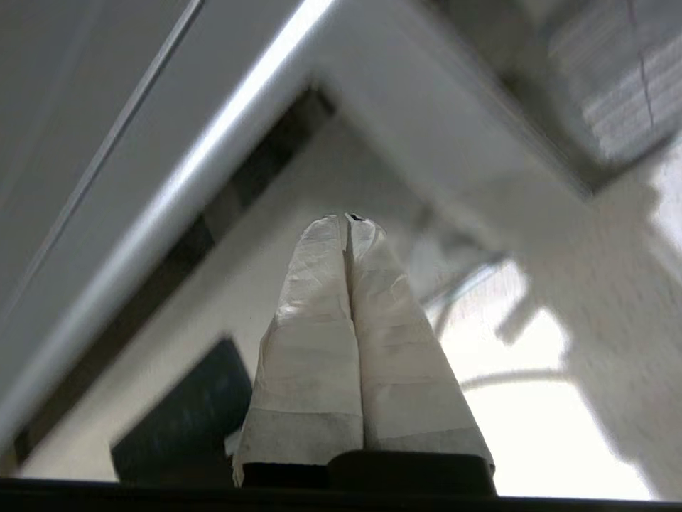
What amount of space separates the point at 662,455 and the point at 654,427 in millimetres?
16

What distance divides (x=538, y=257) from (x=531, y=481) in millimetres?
153

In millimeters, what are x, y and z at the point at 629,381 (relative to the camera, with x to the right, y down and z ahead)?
(176, 77, 294)

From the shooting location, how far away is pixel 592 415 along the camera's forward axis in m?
0.303

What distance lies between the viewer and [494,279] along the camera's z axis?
1.118 feet

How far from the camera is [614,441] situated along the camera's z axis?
0.973 ft

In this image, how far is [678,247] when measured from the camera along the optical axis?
28.4 centimetres

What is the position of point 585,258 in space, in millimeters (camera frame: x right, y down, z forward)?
(158, 2, 310)

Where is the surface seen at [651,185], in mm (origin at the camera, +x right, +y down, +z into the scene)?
(188, -43, 293)

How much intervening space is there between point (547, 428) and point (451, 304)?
0.341ft

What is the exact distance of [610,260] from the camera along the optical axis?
0.303 meters

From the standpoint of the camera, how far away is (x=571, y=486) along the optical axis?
0.308 m

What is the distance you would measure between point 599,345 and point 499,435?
0.306ft

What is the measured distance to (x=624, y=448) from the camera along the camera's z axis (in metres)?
0.294

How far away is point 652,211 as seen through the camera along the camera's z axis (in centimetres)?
29.2

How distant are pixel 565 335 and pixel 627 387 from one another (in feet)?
0.146

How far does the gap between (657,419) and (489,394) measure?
0.097 m

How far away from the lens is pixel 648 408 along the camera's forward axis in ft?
0.947
